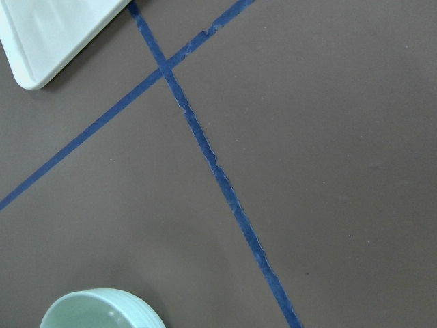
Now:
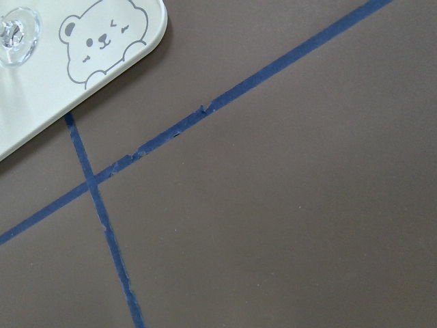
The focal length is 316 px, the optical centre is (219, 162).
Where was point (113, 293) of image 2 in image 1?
[199, 172]
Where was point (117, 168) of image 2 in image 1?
[191, 48]
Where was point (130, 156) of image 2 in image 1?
[205, 32]
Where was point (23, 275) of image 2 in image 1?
[103, 171]
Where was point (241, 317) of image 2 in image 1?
[343, 171]
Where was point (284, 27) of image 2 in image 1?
out of view
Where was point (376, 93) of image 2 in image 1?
out of view
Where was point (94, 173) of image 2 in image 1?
[167, 58]
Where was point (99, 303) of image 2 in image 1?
[185, 183]
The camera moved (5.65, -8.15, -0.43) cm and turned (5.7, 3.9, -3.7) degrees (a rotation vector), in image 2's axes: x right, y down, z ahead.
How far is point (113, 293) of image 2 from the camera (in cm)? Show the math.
Same point in image 1: (199, 172)
Lens distortion: small
With the camera's turn undone = (199, 172) rotated by (-5.7, -3.9, 3.7) degrees = (175, 202)
Shift in y = 202 - 293 = -91 px
Pixels from centre = 202 - 162 = 40 px
Depth = (focal length * move down - pixels from centre * move ahead) / shift = (316 * (-8.15) - 40 * (-0.43)) / (-91) = (-2575.4 - (-17.2)) / (-91) = -2558.2 / (-91) = 28.1 cm
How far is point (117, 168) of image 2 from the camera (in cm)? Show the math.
Same point in image 1: (191, 48)
Lens distortion: small
With the camera's turn undone = (191, 48) rotated by (-5.7, -3.9, 3.7) degrees = (177, 79)
Shift in y = 79 - 168 = -89 px
Pixels from centre = 79 - 162 = -83 px
Depth = (focal length * move down - pixels from centre * move ahead) / shift = (316 * (-8.15) - (-83) * (-0.43)) / (-89) = (-2575.4 - 35.69) / (-89) = -2611.09 / (-89) = 29.3 cm
